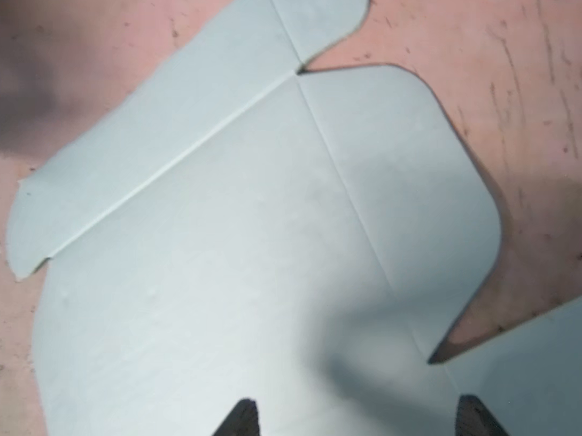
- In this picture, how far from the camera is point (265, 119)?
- ~142 millimetres
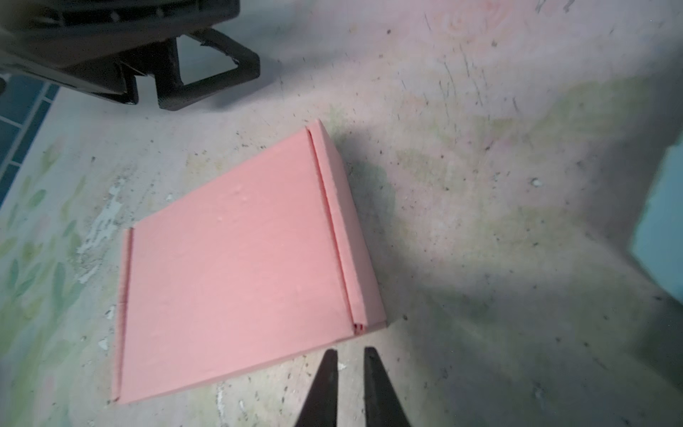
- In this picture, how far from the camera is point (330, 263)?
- ~105 millimetres
